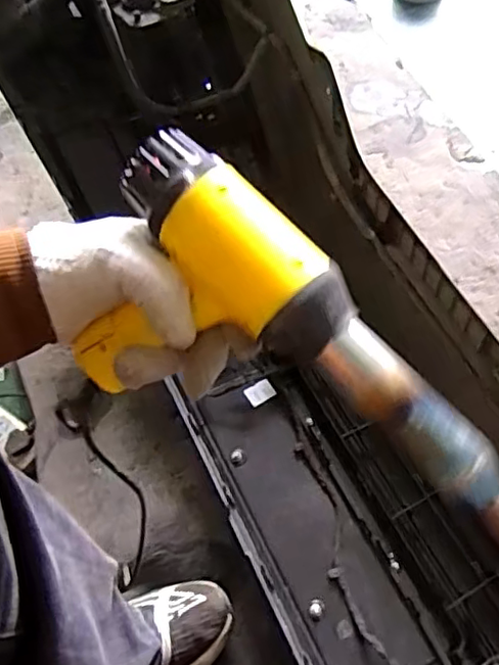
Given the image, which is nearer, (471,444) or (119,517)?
(471,444)

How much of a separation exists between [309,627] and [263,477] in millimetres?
200

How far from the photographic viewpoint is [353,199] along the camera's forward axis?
881 mm

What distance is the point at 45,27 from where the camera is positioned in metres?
0.912

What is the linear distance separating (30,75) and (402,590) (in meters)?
0.939

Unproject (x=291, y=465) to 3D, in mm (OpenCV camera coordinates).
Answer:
(61, 188, 865)

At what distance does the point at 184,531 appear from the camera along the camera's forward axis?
804 mm

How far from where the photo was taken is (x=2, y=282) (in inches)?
14.32

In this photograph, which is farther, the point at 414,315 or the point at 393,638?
the point at 414,315

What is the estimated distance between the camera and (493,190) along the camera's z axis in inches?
46.38

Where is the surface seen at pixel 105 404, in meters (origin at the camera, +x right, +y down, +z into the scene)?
(-0.214, 0.108, 0.931)

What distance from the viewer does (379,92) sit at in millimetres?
1368

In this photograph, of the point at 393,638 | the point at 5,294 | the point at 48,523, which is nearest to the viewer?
the point at 5,294

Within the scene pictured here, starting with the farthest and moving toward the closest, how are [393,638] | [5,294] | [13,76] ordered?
1. [13,76]
2. [393,638]
3. [5,294]

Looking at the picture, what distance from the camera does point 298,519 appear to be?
0.828 meters

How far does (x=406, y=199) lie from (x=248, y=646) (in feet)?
2.701

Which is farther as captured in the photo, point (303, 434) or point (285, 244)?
point (303, 434)

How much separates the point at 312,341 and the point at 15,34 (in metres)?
0.631

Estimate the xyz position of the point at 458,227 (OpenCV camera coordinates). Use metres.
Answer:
(0.386, -0.193, 1.123)

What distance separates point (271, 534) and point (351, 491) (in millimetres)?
124

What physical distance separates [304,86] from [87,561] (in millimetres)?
707

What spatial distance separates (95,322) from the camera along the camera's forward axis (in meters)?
0.396

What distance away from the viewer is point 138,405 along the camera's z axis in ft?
3.052
